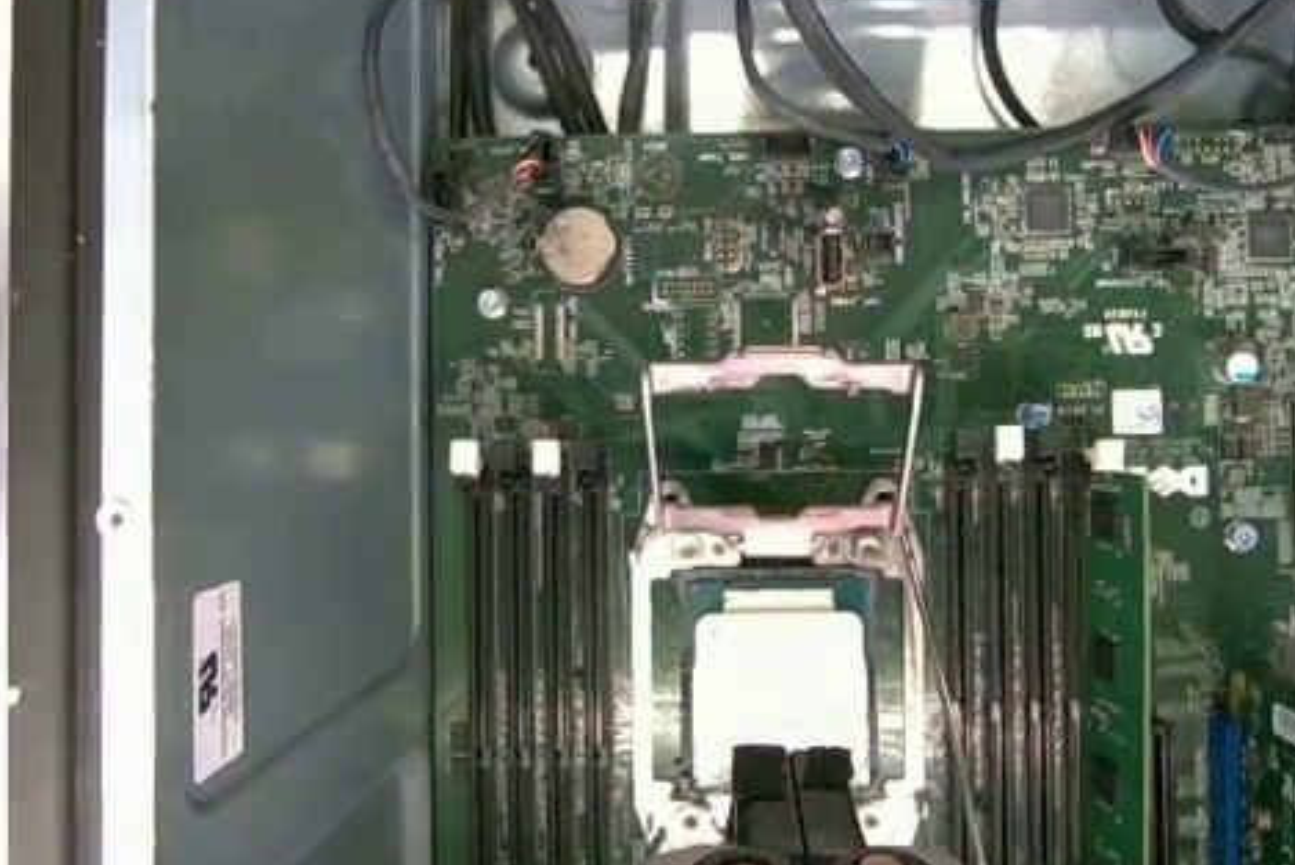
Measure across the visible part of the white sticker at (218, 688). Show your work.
Physical size: about 3.1 cm
Endpoints: (218, 584), (218, 772)
Size in pixels = 772 - 584 = 188 px
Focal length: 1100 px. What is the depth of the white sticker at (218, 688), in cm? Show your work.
Distance = focal length * physical size / size in pixels = 1100 * 3.1 / 188 = 18.1 cm
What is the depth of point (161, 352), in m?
0.16
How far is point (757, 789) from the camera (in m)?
0.14
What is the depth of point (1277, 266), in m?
0.28
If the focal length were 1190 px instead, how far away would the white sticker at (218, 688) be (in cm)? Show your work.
Distance = focal length * physical size / size in pixels = 1190 * 3.1 / 188 = 19.6 cm
